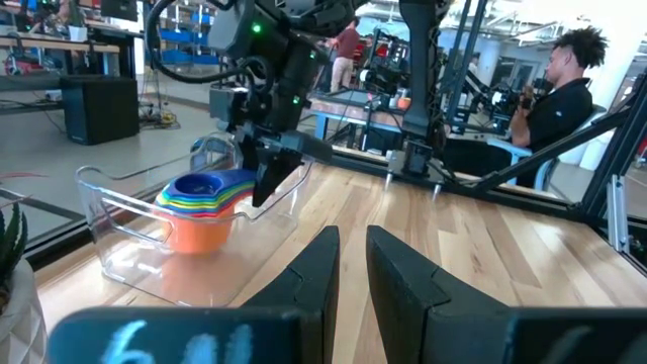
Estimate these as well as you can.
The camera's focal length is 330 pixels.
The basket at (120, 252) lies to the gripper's left.
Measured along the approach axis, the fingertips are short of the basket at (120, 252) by 22 centimeters.
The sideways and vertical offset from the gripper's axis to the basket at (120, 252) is 24 centimeters to the left and 14 centimeters down.
